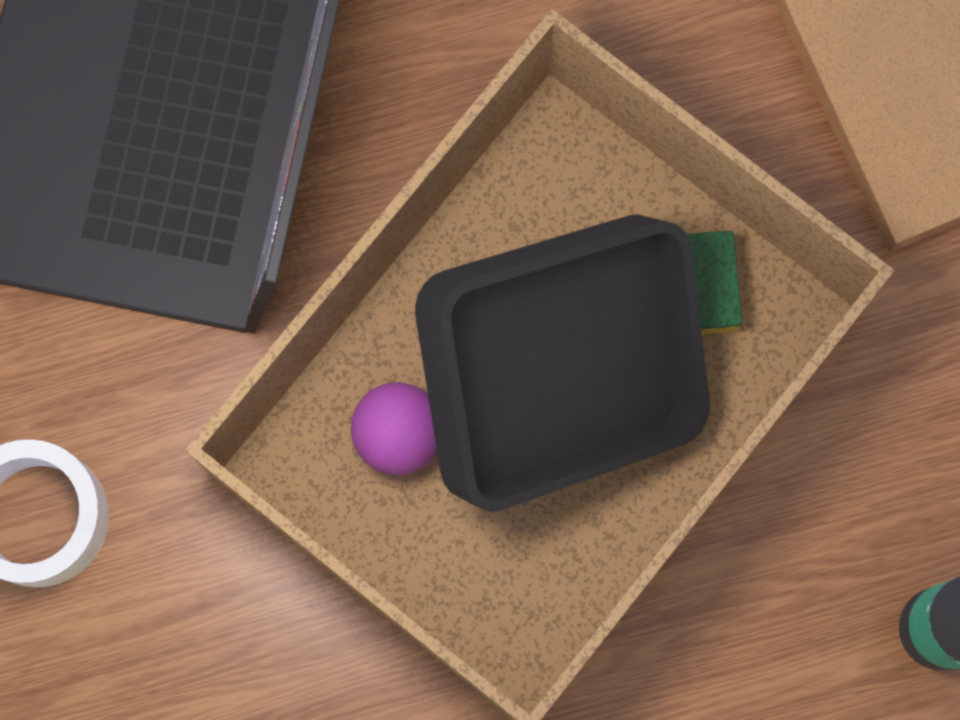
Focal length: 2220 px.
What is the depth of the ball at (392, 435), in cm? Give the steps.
Actual span ≈ 6.4 cm
Opposite edges: (384, 384), (399, 474)
Apparent span = √((399 − 384)² + (474 − 384)²) = 91 px
Distance = focal length × actual span ÷ apparent span = 2220 × 6.4 ÷ 91 = 156.1 cm
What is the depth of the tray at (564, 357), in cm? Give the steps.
Actual span ≈ 17.1 cm
Opposite edges: (531, 244), (599, 474)
Apparent span = √((599 − 531)² + (474 − 244)²) = 240 px
Distance = focal length × actual span ÷ apparent span = 2220 × 17.1 ÷ 240 = 158.2 cm
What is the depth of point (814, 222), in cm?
152.8
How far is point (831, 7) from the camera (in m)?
1.648
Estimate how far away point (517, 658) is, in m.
1.594
